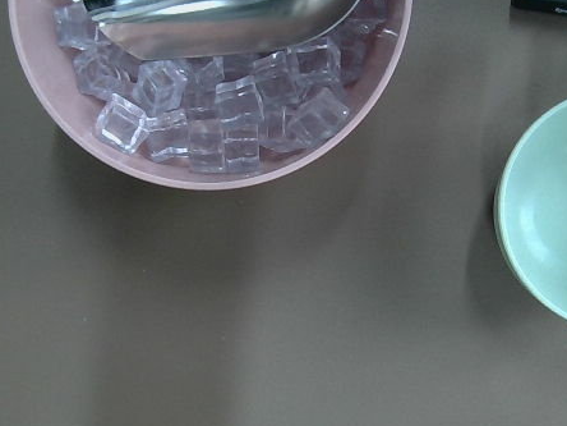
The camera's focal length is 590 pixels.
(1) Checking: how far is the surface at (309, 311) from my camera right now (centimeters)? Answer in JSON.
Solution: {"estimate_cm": 37.7}
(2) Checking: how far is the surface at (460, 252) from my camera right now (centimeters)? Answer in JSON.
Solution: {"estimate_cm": 37.9}
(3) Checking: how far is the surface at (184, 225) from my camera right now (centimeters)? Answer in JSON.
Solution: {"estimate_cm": 38.3}
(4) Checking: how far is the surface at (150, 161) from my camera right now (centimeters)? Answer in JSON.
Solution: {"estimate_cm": 33.3}
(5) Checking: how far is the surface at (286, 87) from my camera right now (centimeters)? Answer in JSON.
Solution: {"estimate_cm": 32.4}
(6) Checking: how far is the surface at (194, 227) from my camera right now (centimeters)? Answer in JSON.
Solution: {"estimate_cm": 38.3}
